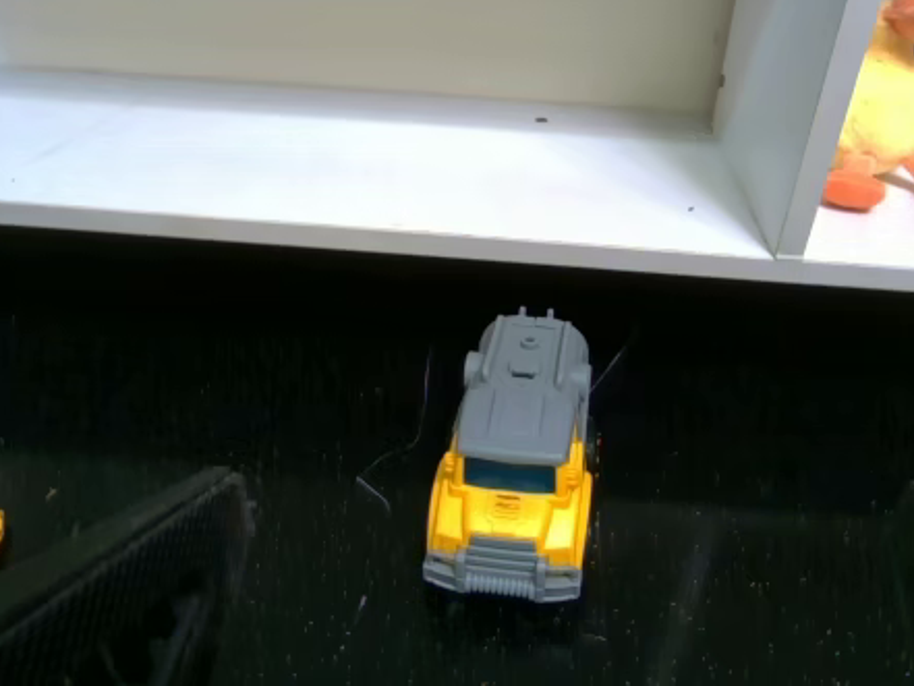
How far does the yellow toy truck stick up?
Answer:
About 7.1 cm
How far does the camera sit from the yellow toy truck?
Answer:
About 23.6 cm
